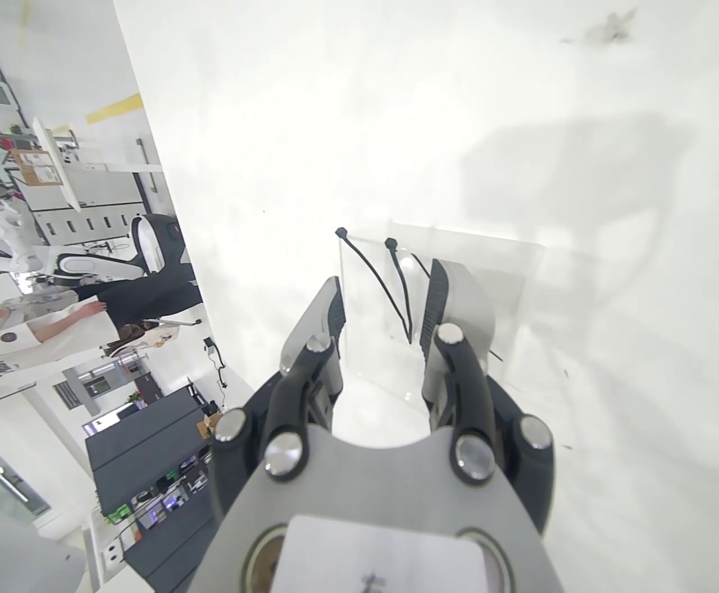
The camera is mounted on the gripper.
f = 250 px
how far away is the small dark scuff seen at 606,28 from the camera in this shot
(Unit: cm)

8.4 centimetres.

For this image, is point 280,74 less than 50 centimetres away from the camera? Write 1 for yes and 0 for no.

1

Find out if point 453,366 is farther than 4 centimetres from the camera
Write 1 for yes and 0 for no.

1

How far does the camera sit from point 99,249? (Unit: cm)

279.1 centimetres.

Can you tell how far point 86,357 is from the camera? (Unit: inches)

173.7 inches.

